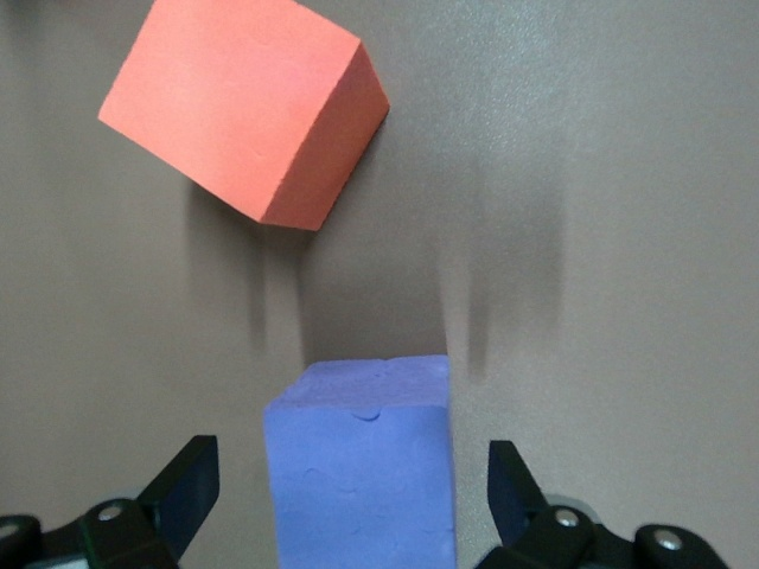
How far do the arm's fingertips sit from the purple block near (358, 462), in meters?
0.022

